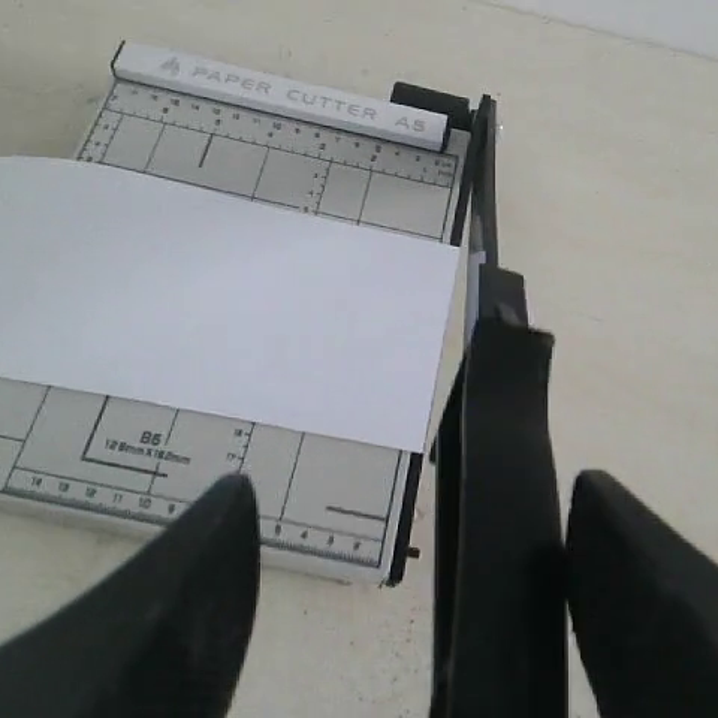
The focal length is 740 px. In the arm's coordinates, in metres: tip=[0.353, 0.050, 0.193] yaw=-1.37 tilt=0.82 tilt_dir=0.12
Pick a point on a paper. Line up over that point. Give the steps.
Paper: pixel (105, 280)
Spot straight below the gripper: (358, 624)
Error right in the picture ≈ -0.116 m
Error up in the picture ≈ 0.133 m
Picture right, in the arm's axes = (cos(yaw), sin(yaw)) = (cos(-1.37), sin(-1.37)) = (0.199, -0.980)
Picture up, in the arm's axes = (-sin(yaw), cos(yaw)) = (0.980, 0.199)
Move = error right · picture right + error up · picture up = -0.116 · (0.199, -0.980) + 0.133 · (0.980, 0.199) = (0.107, 0.140) m
New position = tip + move = (0.353, 0.050) + (0.107, 0.140) = (0.460, 0.190) m
Length of the move = √(0.107² + 0.140²) = 0.176 m
Lined up to begin with (within 0.02 m)? 0.176 ≥ 0.02, so no
